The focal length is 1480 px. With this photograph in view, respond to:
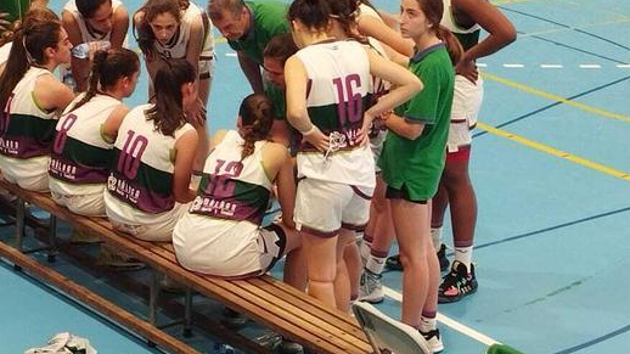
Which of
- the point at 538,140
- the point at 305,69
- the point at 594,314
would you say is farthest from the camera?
the point at 538,140

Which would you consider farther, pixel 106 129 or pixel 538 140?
pixel 538 140

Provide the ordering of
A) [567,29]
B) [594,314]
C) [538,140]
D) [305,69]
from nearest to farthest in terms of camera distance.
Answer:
[305,69], [594,314], [538,140], [567,29]

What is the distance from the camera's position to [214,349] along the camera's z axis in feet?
22.9

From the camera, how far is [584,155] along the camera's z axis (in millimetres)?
9796

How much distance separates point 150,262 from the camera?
6819mm

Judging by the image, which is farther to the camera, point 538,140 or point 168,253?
point 538,140

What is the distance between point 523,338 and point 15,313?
2.47m

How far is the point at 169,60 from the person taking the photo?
23.5 feet

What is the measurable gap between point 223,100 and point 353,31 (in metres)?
4.12

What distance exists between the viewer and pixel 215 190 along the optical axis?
6.61 meters

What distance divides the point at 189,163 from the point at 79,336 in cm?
98

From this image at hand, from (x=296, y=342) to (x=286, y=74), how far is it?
1.25 m

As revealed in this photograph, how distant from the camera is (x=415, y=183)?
663 centimetres

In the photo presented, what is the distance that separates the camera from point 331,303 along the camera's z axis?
21.7 feet

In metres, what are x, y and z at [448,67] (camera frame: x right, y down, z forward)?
(0.59, -0.48, 6.53)

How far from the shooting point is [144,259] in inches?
270

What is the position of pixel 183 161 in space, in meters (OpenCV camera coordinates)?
(-0.60, -0.07, 6.86)

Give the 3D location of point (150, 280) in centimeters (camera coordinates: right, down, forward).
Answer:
(-83, 52, 760)

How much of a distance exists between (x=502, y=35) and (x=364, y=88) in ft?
3.77

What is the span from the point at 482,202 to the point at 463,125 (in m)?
1.64

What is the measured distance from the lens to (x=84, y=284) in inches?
303
